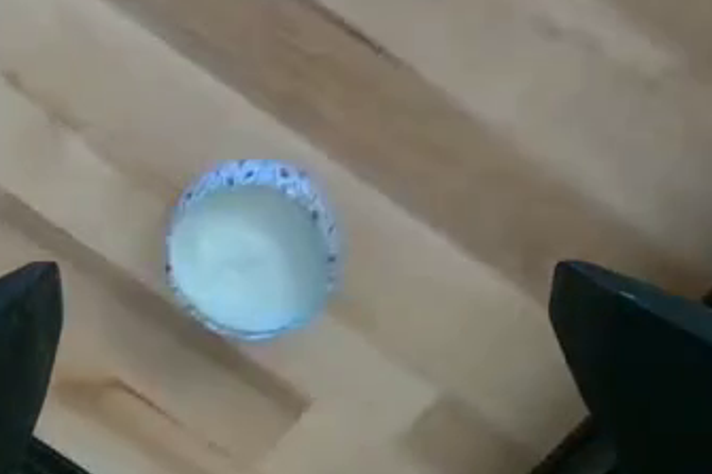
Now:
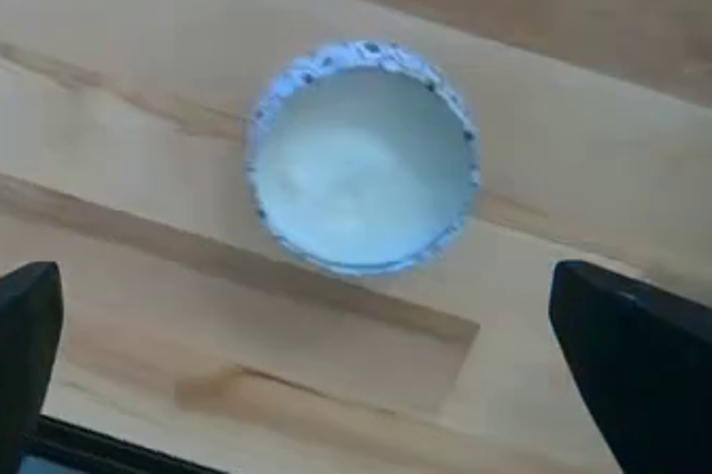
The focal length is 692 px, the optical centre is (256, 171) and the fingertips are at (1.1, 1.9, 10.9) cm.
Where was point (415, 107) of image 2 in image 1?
[298, 227]
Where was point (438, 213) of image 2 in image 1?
[297, 306]
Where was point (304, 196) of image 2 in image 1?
[204, 264]
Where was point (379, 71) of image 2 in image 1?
[281, 193]
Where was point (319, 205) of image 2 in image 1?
[214, 273]
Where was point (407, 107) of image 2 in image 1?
[292, 225]
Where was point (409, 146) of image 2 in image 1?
[288, 252]
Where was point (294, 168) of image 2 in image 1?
[202, 242]
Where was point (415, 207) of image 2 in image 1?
[282, 296]
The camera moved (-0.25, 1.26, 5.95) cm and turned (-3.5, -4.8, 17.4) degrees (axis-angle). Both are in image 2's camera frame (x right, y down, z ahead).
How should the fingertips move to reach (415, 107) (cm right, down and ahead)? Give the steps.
In image 1: (298, 227)
Lens distortion: small
Corrected for the turn = (298, 227) rotated by (3.5, 4.8, -17.4) degrees = (364, 162)
Parallax in y = 162 − 107 = 55 px
Pixels from centre = 162 − 171 = -9 px
Depth = (focal length × move down − pixels from centre × move ahead) / parallax = (692 × 1.26 − (-9) × 5.95) / 55 = (871.92 − (-53.55)) / 55 = 925.47 / 55 = 16.8 cm
Right of the camera = (x − centre x) × depth / focal length = (415 − 256) × 16.8 / 692 = 3.9 cm
Down from the camera = (y − centre y) × depth / focal length = (107 − 171) × 16.8 / 692 = -1.6 cm
From the fingertips = (right, down, depth) − fingertips = (3.9, -1.6, 16.8) − (1.1, 1.9, 10.9) = (2.8, -3.5, 5.9) cm
Would closing now pinch that exact spot? no
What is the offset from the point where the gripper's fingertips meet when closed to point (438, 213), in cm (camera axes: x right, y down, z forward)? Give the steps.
In image 1: (297, 306)
Lens distortion: small
Corrected for the turn = (297, 306) rotated by (3.5, 4.8, -17.4) degrees = (386, 237)
Parallax in x = 386 − 438 = -52 px
Pixels from centre = 386 − 256 = 130 px
Depth = (focal length × move right − pixels from centre × move ahead) / parallax = (692 × (-0.25) − 130 × 5.95) / (-52) = (-173 − 773.5) / (-52) = -946.5 / (-52) = 18.2 cm
Right of the camera = (x − centre x) × depth / focal length = (438 − 256) × 18.2 / 692 = 4.8 cm
Down from the camera = (y − centre y) × depth / focal length = (213 − 171) × 18.2 / 692 = 1.1 cm
From the fingertips = (right, down, depth) − fingertips = (4.8, 1.1, 18.2) − (1.1, 1.9, 10.9) = (3.7, -0.8, 7.3) cm
Would closing now pinch that exact spot? no
